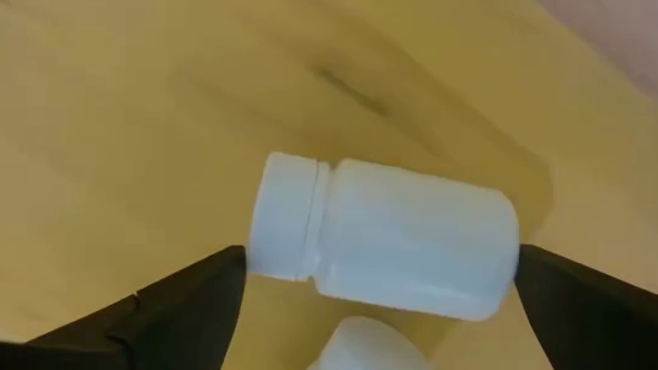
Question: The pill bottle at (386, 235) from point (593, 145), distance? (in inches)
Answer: about 3.5 inches

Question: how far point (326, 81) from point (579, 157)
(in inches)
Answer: about 3.6 inches

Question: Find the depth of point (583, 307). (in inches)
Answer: about 3.0 inches

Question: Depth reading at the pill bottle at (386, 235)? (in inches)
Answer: about 3.9 inches

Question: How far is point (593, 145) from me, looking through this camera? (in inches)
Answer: about 5.3 inches

